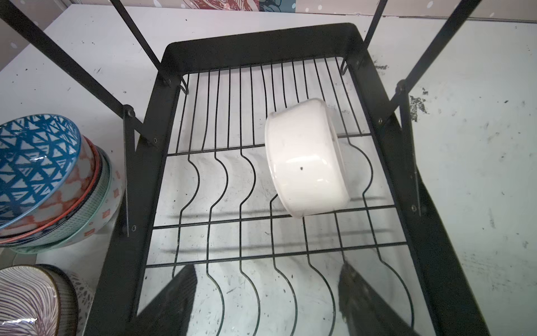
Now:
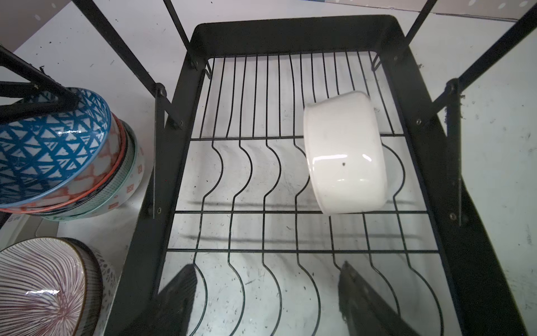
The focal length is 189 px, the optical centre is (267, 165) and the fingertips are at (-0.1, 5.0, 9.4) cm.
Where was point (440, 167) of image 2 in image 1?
[401, 162]
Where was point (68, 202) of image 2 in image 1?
[34, 231]
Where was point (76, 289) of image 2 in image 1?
[54, 316]
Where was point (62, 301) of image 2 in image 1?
[40, 329]
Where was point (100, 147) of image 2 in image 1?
[69, 172]
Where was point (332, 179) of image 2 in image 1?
[293, 183]
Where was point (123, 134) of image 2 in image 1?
[98, 158]
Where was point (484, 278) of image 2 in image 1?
[442, 264]
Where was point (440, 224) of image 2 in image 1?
[406, 216]
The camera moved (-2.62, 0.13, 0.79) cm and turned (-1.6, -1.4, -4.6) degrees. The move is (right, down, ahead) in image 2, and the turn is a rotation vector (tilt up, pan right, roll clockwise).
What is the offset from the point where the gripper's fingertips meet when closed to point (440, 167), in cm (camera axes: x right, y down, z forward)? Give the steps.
Same point in image 1: (401, 162)
Lens distortion: small
Corrected for the turn = (401, 162) rotated by (1.6, 1.4, 4.6) degrees = (408, 168)
Disparity in x = 408 − 440 = -32 px
Pixels from centre = 408 − 267 = 141 px
Depth = (focal length × move right − pixels from centre × move ahead) ÷ disparity = (189 × (-2.62) − 141 × 0.79) ÷ (-32) = (-495.18 − 111.39) ÷ (-32) = -606.57 ÷ (-32) = 19.0 cm
Right of the camera = (x − centre x) × depth ÷ focal length = (440 − 267) × 19.0 ÷ 189 = 17.4 cm
Down from the camera = (y − centre y) × depth ÷ focal length = (167 − 165) × 19.0 ÷ 189 = 0.2 cm
From the fingertips = (right, down, depth) − fingertips = (17.4, 0.2, 19.0) − (-0.1, 5.0, 9.4) = (17.5, -4.8, 9.6) cm
Would the fingertips close on that exact spot? no
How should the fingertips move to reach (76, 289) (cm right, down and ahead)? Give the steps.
Same point in image 1: (54, 316)
Lens distortion: small
Corrected for the turn = (54, 316) rotated by (1.6, 1.4, 4.6) degrees = (58, 287)
Disparity in x = 58 − 76 = -18 px
Pixels from centre = 58 − 267 = -209 px
Depth = (focal length × move right − pixels from centre × move ahead) ÷ disparity = (189 × (-2.62) − (-209) × 0.79) ÷ (-18) = (-495.18 − (-165.11)) ÷ (-18) = -330.07 ÷ (-18) = 18.3 cm
Right of the camera ≈ -18.6 cm
Down from the camera ≈ 11.3 cm
From the fingertips = (right, down, depth) − fingertips = (-18.6, 11.3, 18.3) − (-0.1, 5.0, 9.4) = (-18.5, 6.3, 8.9) cm
Would the fingertips close on that exact spot? no
